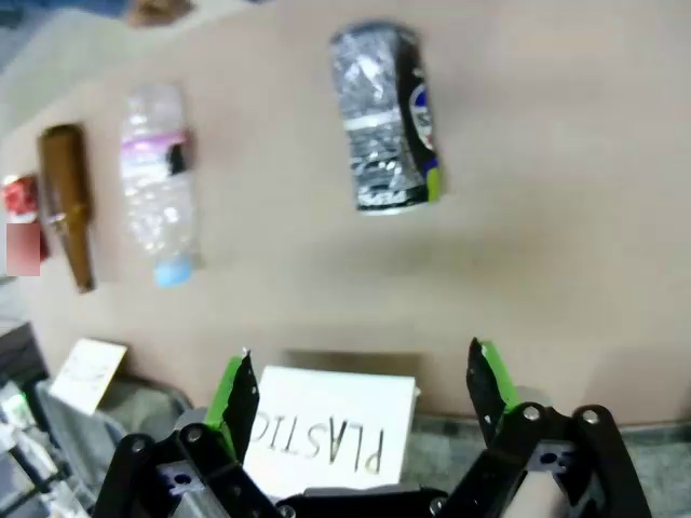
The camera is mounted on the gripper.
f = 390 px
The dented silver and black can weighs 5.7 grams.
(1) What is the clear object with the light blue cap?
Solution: A plastic bottle
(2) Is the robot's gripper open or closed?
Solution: Open
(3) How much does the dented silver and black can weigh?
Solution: 5.7 grams
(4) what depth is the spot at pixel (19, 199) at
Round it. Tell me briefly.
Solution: Roughly 40 cm.
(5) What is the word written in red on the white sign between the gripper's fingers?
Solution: The writing on that sign is black, not red, and it says "PLASTIC".
